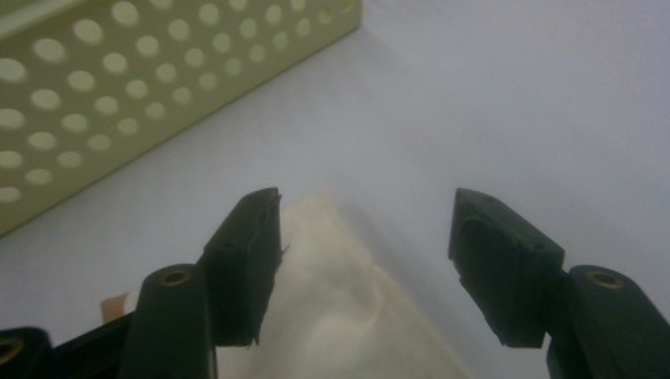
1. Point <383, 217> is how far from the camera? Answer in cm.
15.6 cm
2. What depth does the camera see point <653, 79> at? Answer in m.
0.176 m
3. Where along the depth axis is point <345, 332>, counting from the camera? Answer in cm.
13.4 cm
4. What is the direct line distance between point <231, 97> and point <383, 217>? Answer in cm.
11.0 cm
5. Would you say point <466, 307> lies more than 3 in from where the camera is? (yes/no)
yes
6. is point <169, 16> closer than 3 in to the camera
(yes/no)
no
